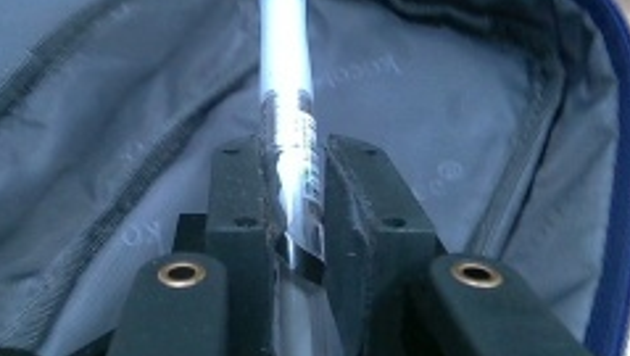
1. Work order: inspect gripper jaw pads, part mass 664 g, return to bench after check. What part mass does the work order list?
664 g
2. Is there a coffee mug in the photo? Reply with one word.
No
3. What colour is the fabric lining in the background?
The fabric lining is grey.
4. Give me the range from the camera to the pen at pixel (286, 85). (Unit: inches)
4.6
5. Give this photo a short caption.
Gripper holding a pen over an open bag
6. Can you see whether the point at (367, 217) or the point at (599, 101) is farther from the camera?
point at (599, 101)
